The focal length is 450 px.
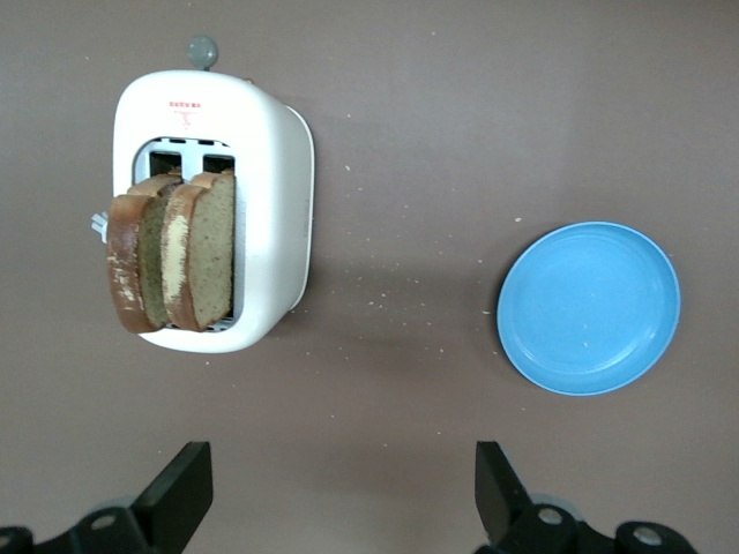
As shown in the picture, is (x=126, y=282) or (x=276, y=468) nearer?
(x=126, y=282)

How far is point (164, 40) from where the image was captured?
470mm

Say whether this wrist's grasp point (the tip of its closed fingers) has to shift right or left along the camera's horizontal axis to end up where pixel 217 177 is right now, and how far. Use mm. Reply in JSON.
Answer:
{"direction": "left", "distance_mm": 99}

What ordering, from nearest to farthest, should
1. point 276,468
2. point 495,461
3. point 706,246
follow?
1. point 495,461
2. point 706,246
3. point 276,468

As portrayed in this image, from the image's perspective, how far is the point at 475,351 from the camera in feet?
1.732

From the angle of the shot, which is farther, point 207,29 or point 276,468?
point 276,468

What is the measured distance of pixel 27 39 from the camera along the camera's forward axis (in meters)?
0.474

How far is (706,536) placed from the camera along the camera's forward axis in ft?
1.856

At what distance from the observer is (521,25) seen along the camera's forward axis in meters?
0.455

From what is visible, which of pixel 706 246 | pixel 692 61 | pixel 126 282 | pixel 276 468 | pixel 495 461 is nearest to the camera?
pixel 495 461

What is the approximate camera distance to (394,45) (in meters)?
0.464

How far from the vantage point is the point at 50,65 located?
1.570ft

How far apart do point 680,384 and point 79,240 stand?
72.9cm

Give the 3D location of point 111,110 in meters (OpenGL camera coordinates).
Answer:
(-0.288, 0.188, -0.486)

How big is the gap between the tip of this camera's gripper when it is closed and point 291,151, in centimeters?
28.4

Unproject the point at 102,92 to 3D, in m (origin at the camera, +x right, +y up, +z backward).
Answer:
(-0.296, 0.206, -0.482)

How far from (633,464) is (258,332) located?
1.610 ft

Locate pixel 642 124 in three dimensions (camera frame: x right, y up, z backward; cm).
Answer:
(28.5, 16.8, -47.0)

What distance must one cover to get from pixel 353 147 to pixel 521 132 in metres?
0.180

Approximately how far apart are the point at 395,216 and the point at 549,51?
23.2cm

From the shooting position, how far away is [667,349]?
519 millimetres

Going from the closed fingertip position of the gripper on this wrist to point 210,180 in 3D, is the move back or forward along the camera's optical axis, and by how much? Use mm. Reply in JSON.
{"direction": "forward", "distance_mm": 138}

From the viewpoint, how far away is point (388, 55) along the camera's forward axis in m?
0.466

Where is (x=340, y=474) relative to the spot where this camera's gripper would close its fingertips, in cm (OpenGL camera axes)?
(-3.3, -18.4, -40.4)

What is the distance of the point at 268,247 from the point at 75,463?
1.519ft

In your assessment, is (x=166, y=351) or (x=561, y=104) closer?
(x=561, y=104)

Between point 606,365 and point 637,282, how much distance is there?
0.334 feet
